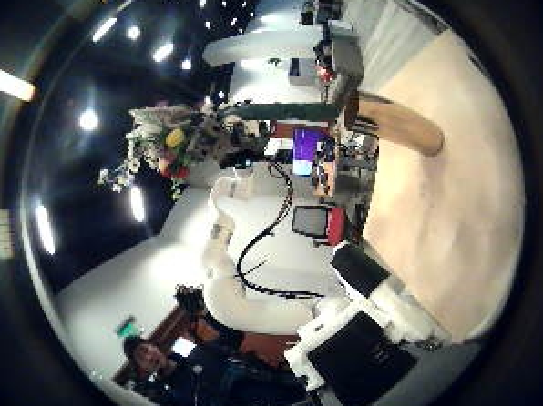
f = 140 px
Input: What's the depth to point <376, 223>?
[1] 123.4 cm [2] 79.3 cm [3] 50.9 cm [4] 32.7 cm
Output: [3] 50.9 cm
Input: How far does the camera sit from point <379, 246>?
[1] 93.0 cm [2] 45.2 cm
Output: [2] 45.2 cm
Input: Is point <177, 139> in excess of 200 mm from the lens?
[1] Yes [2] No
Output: [1] Yes
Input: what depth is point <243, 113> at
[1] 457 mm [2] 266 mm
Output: [2] 266 mm
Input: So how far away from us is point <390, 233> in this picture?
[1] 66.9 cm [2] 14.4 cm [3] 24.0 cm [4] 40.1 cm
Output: [4] 40.1 cm
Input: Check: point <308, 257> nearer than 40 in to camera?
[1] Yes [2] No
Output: [2] No
